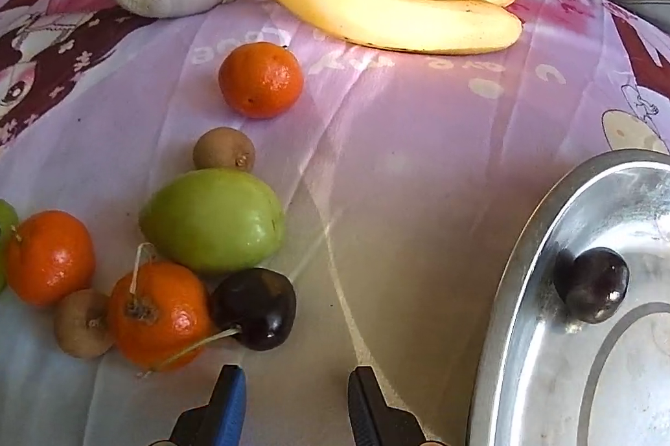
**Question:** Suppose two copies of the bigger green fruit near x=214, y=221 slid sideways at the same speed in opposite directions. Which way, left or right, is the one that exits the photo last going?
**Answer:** right

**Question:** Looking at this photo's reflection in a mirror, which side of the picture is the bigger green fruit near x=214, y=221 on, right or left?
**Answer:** right

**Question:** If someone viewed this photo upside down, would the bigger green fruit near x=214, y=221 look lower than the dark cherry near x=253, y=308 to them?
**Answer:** yes

